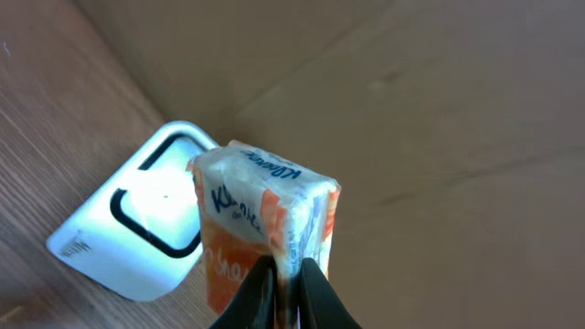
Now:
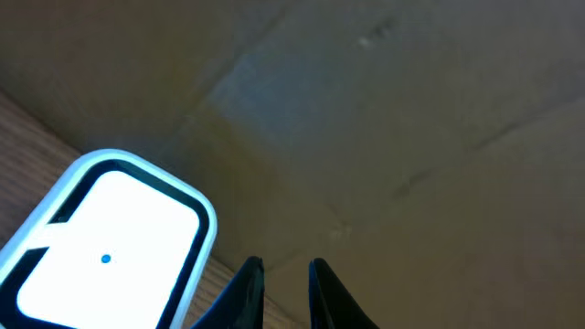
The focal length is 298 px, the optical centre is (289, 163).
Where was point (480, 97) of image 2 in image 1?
[457, 146]
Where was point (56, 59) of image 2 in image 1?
[157, 51]
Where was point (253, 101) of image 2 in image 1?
[287, 111]
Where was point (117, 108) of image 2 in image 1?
[190, 93]
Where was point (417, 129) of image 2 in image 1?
[405, 159]
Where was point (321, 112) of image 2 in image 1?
[334, 130]
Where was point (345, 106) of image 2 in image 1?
[353, 129]
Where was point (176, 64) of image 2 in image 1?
[238, 72]
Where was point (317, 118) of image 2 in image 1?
[331, 134]
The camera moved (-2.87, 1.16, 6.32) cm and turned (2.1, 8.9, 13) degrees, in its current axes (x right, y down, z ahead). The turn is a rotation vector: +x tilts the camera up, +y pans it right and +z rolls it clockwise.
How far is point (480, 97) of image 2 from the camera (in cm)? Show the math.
Match in image 1: (457, 146)
Lens distortion: small
Corrected for the turn = (457, 146) rotated by (-2.1, -8.9, -13) degrees = (394, 128)
Parallax in x = 394 - 480 = -86 px
Pixels from centre = 394 - 289 = 105 px
Depth = (focal length * move right - pixels from centre * move ahead) / parallax = (298 * (-2.87) - 105 * 6.32) / (-86) = (-855.26 - 663.6) / (-86) = -1518.86 / (-86) = 17.7 cm
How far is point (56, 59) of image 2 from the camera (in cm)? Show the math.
Match in image 1: (157, 51)
Lens distortion: small
Corrected for the turn = (157, 51) rotated by (-2.1, -8.9, -13) degrees = (76, 94)
Parallax in y = 94 - 59 = 35 px
Pixels from centre = 94 - 163 = -69 px
Depth = (focal length * move down - pixels from centre * move ahead) / parallax = (298 * 1.16 - (-69) * 6.32) / 35 = (345.68 - (-436.08)) / 35 = 781.76 / 35 = 22.3 cm
